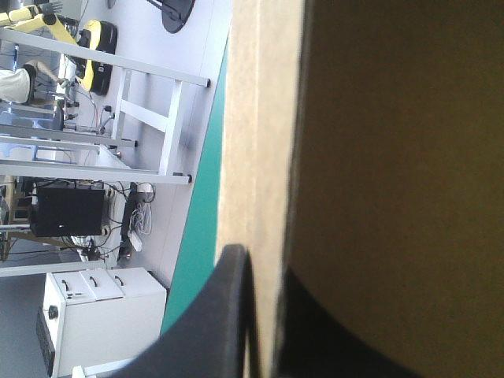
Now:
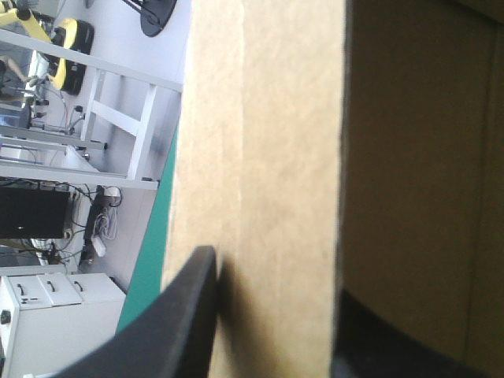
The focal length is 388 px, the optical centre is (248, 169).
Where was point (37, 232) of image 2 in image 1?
[76, 230]
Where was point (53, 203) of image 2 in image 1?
[91, 201]
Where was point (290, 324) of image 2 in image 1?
moved
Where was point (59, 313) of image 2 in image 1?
[103, 306]
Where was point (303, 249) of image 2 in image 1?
moved
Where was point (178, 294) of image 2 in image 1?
on the gripper
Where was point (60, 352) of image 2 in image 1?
[105, 344]
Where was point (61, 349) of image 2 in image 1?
[106, 341]
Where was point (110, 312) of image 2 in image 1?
[151, 304]
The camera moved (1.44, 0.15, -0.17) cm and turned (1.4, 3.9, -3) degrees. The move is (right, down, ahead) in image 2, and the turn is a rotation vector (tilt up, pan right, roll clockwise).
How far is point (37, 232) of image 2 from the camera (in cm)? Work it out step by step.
Match in image 1: (76, 230)
Lens distortion: small
Without the rotation = (76, 230) rotated by (-1.4, -3.9, 3) degrees = (39, 232)
Parallax in x = 39 - 37 = 2 px, too small to triangulate
Estimated depth ~ 229.2 cm
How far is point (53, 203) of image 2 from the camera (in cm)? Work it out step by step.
Match in image 1: (91, 201)
Lens distortion: small
Without the rotation = (91, 201) rotated by (-1.4, -3.9, 3) degrees = (57, 202)
Parallax in x = 57 - 53 = 4 px, too small to triangulate
Estimated depth ~ 232.6 cm
